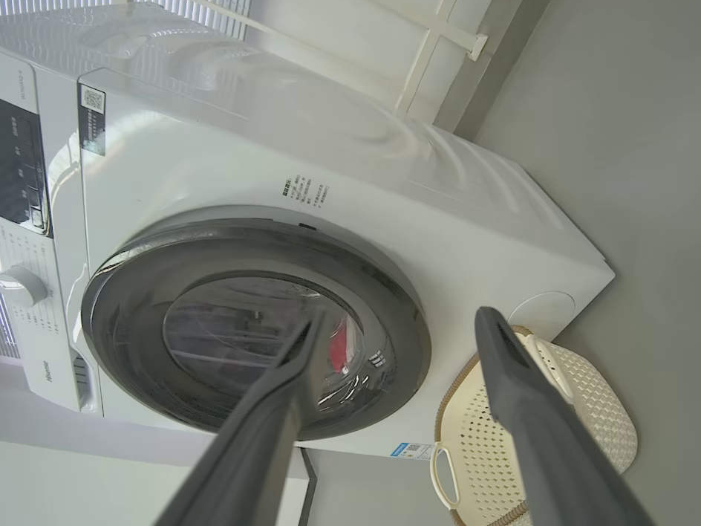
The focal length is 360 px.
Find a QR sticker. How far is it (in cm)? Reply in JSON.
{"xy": [93, 118], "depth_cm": 34.6}
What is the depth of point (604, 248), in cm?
60.3
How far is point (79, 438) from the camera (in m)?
1.658
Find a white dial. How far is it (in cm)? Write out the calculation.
Position in the image: (24, 286)
Edge pixels: (11, 267), (32, 305)
Size in pixels = √((32 - 11)² + (305 - 267)²) = 43 px
Actual size ≈ 5.4 cm
Depth = focal length · actual size / size in pixels = 360 · 5.4 / 43 = 45.2 cm
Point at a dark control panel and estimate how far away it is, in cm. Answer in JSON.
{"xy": [10, 163], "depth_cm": 37.0}
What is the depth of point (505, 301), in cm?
54.2
